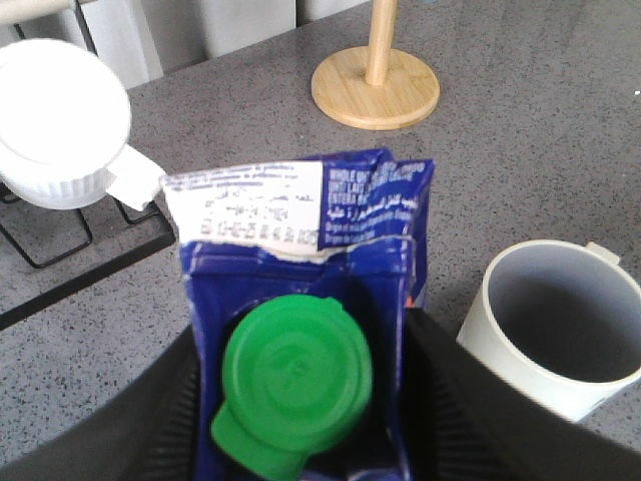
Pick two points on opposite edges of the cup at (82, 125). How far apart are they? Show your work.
True size ≈ 9.7 cm
Edges: (82, 49), (82, 205)
Apparent size = 205 - 49 = 156 px
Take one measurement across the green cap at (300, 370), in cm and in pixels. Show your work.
True size ≈ 3.3 cm
Edges: (222, 449), (353, 319)
Apparent size = √((353 - 222)² + (449 - 319)²) = 185 px
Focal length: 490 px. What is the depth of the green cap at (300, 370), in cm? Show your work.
Distance = focal length · true size / apparent size = 490 · 3.3 / 185 = 8.7 cm
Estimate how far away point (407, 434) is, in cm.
9.8
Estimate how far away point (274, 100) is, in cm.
51.7
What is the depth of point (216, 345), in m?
0.095
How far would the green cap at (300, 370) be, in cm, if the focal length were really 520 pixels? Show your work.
Distance = focal length · true size / apparent size = 520 · 3.3 / 185 = 9.3 cm
